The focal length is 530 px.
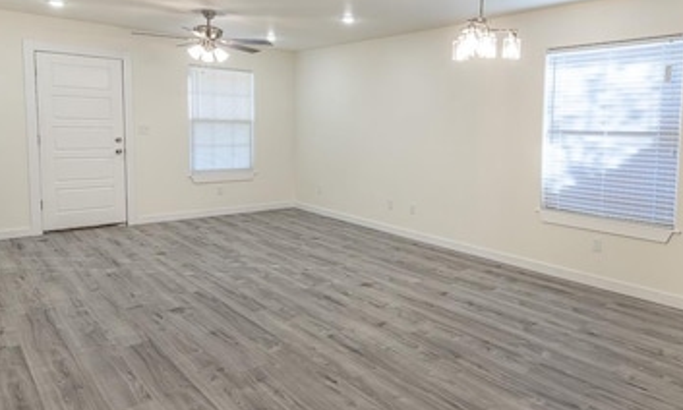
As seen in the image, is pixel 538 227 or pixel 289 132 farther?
pixel 289 132

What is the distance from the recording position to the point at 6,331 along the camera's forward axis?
3.53m

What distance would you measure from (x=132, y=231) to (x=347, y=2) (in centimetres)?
389

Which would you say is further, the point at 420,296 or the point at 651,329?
the point at 420,296

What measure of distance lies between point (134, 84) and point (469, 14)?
13.9 feet

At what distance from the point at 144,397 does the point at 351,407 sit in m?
1.05

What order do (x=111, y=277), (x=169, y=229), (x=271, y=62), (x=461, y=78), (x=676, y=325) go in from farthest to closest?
1. (x=271, y=62)
2. (x=169, y=229)
3. (x=461, y=78)
4. (x=111, y=277)
5. (x=676, y=325)

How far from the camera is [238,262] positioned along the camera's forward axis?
5.26 metres

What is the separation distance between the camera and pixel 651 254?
4.20 meters

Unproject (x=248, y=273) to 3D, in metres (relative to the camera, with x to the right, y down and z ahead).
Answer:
(-0.84, 0.63, 4.88)

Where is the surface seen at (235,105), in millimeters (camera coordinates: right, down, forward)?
(-1543, -1462, 7797)

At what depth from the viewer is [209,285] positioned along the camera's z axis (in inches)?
179

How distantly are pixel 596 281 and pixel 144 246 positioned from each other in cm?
460

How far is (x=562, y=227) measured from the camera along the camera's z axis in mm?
4807

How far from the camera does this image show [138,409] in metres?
2.61

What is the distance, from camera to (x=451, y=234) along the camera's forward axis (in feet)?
19.4

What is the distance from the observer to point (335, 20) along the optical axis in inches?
222

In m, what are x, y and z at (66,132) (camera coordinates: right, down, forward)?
(-3.23, -0.86, 6.36)

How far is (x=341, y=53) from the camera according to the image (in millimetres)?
7341

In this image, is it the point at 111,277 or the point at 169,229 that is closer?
the point at 111,277

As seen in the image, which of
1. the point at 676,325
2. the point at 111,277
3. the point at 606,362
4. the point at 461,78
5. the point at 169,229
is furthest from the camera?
the point at 169,229

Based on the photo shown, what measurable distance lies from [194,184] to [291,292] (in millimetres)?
3712

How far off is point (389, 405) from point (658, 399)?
1414mm
